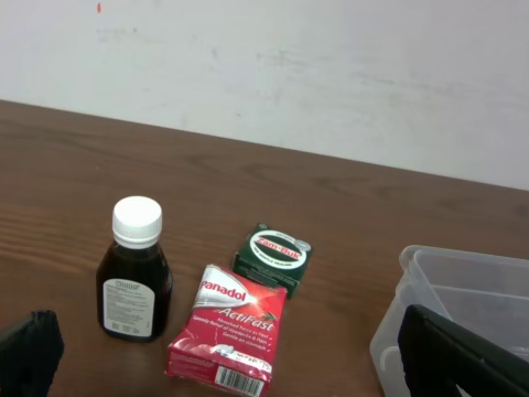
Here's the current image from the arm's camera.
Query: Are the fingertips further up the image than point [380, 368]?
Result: yes
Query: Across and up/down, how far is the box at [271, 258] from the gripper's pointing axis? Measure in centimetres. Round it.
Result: right 5 centimetres, then down 12 centimetres
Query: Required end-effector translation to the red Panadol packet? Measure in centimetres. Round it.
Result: right 0 centimetres, then down 12 centimetres, then forward 10 centimetres
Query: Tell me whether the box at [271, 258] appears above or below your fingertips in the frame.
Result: above
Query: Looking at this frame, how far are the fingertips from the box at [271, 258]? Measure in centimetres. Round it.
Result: approximately 24 centimetres
